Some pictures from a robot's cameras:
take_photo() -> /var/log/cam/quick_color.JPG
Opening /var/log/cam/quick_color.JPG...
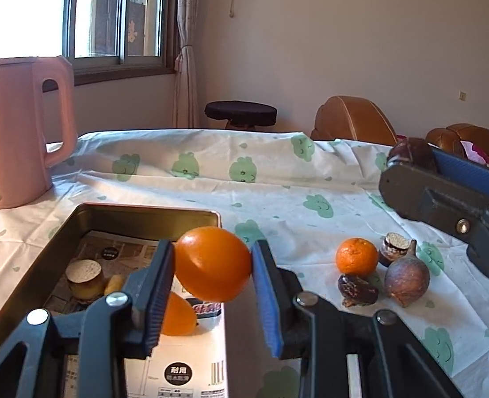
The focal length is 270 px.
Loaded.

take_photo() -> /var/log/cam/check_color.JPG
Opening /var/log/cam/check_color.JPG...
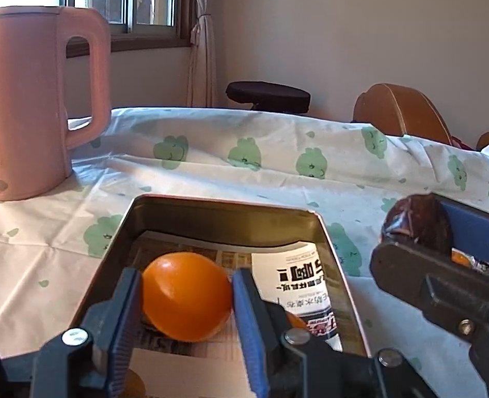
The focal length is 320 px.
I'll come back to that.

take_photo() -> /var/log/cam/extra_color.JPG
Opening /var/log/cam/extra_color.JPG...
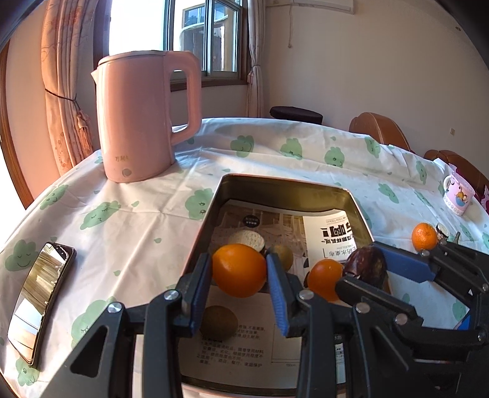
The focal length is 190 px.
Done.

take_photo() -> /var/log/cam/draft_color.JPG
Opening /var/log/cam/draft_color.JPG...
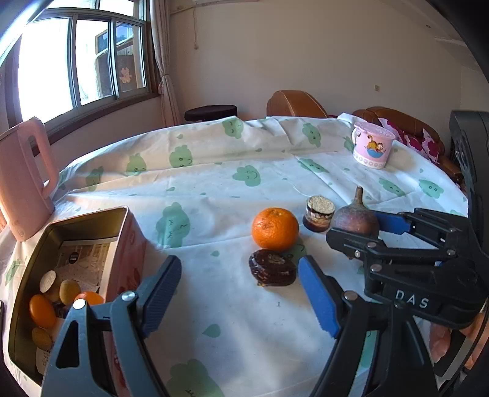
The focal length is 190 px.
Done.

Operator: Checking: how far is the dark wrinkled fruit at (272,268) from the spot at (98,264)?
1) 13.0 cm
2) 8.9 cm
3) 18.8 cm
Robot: 3
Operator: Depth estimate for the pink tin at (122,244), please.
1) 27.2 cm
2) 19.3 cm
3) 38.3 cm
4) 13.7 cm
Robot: 4
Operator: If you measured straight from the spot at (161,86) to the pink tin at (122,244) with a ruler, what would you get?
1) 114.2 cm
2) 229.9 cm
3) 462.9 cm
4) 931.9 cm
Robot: 2
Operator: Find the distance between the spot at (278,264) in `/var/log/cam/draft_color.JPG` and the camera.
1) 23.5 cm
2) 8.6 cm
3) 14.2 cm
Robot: 3
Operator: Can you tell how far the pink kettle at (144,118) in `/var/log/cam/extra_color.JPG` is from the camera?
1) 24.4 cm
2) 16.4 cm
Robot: 1
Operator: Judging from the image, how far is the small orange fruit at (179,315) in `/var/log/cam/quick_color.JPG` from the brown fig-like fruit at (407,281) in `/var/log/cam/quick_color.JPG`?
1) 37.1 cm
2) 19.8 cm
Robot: 2
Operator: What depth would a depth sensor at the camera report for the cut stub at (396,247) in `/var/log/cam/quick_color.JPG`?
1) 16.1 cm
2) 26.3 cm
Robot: 2
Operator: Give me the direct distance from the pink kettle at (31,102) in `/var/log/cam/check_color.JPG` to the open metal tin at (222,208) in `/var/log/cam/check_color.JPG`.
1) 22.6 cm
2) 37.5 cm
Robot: 1
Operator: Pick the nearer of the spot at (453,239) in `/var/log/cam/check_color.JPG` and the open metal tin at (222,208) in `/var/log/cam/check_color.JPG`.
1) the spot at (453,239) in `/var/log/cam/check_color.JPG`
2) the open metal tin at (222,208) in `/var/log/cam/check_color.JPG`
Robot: 1
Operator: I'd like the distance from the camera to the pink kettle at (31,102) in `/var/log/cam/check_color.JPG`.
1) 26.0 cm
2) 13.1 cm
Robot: 1
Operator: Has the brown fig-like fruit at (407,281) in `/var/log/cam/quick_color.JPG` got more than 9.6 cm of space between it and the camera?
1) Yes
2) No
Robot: 1
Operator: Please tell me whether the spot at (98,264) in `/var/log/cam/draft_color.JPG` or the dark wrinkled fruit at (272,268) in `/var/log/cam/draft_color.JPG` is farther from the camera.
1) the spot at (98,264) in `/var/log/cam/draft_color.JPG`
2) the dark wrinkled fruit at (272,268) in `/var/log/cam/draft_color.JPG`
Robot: 1
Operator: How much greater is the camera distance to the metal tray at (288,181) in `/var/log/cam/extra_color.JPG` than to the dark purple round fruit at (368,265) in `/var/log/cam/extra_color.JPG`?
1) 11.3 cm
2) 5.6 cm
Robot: 1
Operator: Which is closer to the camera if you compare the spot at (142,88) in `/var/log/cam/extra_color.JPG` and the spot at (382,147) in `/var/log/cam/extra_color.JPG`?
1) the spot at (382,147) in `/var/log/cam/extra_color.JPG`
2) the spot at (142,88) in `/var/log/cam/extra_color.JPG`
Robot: 2
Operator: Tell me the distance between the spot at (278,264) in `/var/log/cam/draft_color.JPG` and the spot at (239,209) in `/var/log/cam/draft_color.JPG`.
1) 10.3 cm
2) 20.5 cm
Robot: 1
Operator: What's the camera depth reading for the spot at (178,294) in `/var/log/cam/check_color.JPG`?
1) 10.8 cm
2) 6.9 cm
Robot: 1
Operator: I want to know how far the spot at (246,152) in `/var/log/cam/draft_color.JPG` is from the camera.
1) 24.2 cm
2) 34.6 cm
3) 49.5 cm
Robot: 2
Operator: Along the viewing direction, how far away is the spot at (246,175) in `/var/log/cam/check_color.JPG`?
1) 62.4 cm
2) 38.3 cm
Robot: 2
